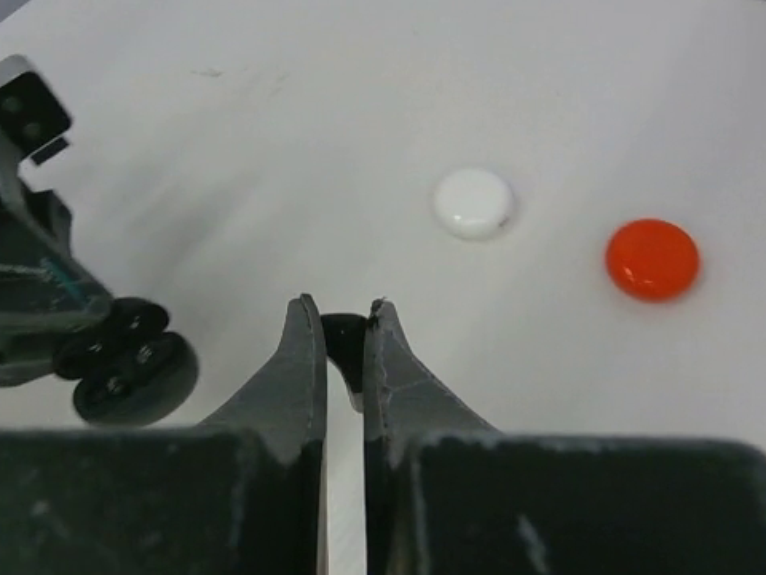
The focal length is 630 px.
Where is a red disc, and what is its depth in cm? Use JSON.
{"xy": [651, 256], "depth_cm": 34.1}
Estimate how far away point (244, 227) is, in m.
0.425
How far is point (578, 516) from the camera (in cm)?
3.1
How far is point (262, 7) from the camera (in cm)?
55.7
